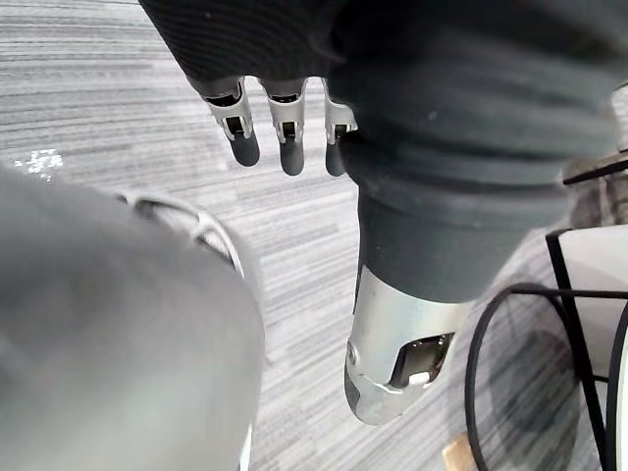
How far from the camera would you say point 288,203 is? 674 millimetres
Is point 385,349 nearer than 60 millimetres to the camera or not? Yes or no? no
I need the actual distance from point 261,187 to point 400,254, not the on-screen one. 609 millimetres
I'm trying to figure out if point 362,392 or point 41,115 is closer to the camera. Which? point 362,392
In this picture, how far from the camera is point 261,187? 647 millimetres
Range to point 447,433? 854 millimetres
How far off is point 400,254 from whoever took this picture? 70 millimetres
